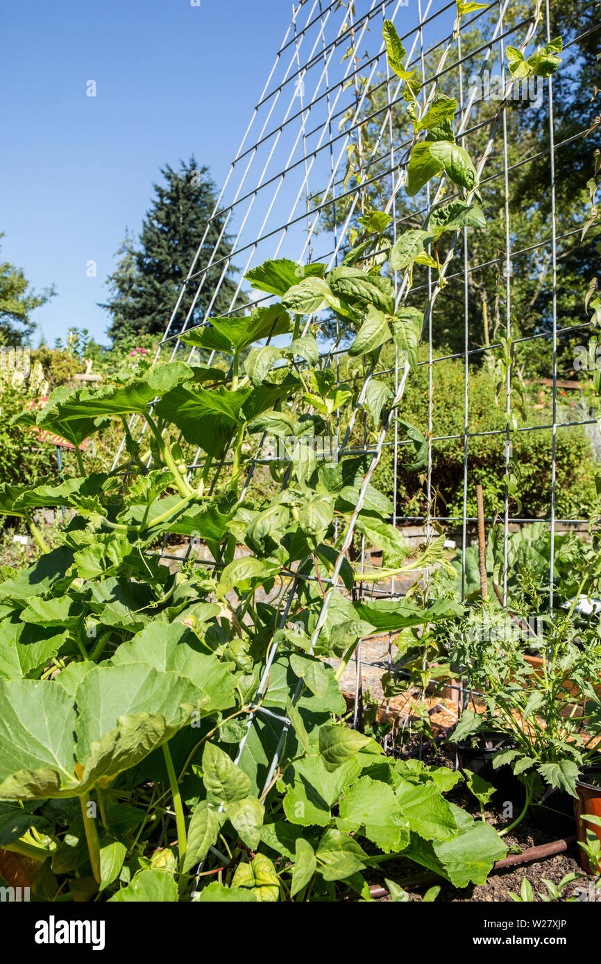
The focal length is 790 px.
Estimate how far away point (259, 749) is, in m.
1.377
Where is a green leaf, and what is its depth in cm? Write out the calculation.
Location: (115, 396)
Edges: (37, 419), (192, 373)
Size in pixels = sqrt((192 - 37)^2 + (419 - 373)^2) = 162 px
True size: about 33.9 cm
Depth = focal length * true size / size in pixels = 790 * 33.9 / 162 = 165.3 cm
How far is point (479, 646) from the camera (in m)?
1.706
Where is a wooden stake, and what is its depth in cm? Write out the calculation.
Location: (481, 540)
Edges: (479, 485), (484, 598)
Size in pixels = sqrt((484 - 479)^2 + (598 - 485)^2) = 113 px
True size: about 32.6 cm
Depth = focal length * true size / size in pixels = 790 * 32.6 / 113 = 227.9 cm
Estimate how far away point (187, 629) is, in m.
1.420
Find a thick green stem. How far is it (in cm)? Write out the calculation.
Location: (177, 805)
Edges: (166, 743), (180, 872)
Size in pixels = sqrt((180 - 166)^2 + (872 - 743)^2) = 130 px
True size: about 20.6 cm
Depth = focal length * true size / size in pixels = 790 * 20.6 / 130 = 125.2 cm
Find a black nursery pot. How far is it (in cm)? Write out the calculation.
Location: (485, 768)
Edges: (472, 739), (520, 805)
Size in pixels = sqrt((520 - 472)^2 + (805 - 739)^2) = 82 px
True size: about 19.9 cm
Depth = focal length * true size / size in pixels = 790 * 19.9 / 82 = 191.7 cm
